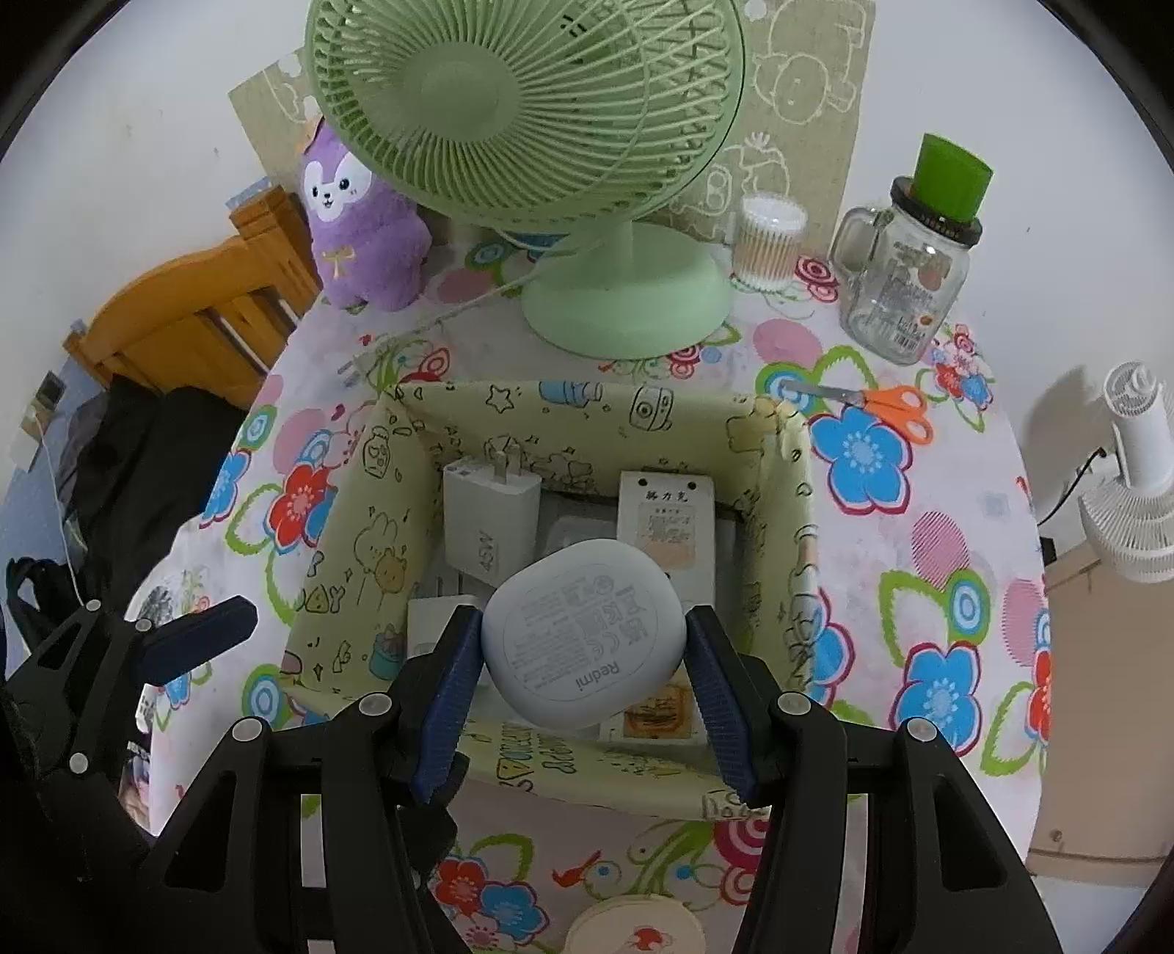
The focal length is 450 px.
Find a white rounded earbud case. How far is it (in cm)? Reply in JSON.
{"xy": [584, 635], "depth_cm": 10.6}
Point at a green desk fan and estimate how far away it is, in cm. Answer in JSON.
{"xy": [624, 294], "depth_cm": 31.9}
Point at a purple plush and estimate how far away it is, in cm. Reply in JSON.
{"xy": [367, 213], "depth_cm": 29.8}
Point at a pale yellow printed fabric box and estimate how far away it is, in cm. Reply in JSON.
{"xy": [353, 529], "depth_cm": 18.3}
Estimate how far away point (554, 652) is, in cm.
10.5
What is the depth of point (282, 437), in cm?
33.3
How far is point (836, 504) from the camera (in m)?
0.252
